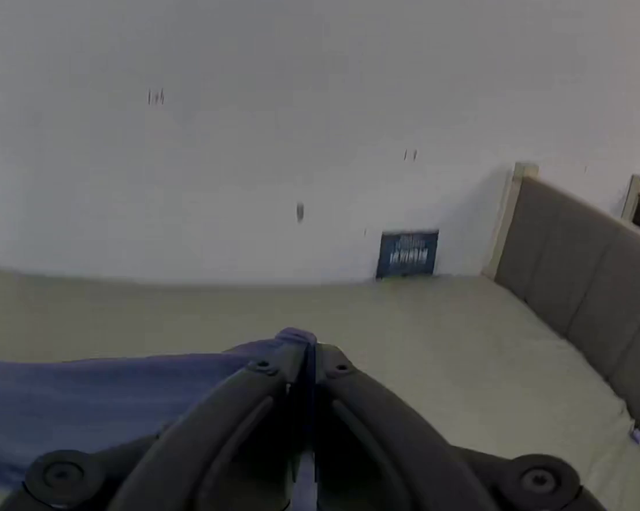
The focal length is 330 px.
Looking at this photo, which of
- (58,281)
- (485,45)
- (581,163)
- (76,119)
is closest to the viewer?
(76,119)

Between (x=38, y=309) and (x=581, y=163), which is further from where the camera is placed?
(x=581, y=163)

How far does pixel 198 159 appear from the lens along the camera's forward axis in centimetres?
68.5

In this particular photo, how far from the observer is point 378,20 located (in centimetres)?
59.6

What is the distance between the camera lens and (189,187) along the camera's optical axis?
712 millimetres

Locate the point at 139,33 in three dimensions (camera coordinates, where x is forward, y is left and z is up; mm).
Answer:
(521, 395, 465)

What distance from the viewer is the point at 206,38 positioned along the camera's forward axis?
22.03 inches

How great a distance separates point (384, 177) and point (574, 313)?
0.560 m

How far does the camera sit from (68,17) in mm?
457

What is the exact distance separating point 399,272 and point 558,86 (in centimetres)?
76.3

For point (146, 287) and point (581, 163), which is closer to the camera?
point (146, 287)

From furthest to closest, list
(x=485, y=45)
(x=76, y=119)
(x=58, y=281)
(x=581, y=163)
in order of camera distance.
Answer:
1. (x=581, y=163)
2. (x=58, y=281)
3. (x=485, y=45)
4. (x=76, y=119)

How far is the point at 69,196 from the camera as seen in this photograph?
2.167 ft

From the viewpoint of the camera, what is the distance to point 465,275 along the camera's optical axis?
97.6 centimetres

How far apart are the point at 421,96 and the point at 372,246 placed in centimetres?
40.7

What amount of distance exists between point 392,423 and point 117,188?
2.662ft

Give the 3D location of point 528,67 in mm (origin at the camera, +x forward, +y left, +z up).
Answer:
(694, -597, 500)

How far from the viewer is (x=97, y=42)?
0.508 m

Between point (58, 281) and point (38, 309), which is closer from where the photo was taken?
point (38, 309)

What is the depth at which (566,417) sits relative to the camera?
1.413 ft

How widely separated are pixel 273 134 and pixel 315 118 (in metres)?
0.102

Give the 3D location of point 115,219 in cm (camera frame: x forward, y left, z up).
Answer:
(71.2, 50.9, 7.5)

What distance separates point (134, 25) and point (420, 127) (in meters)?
0.715
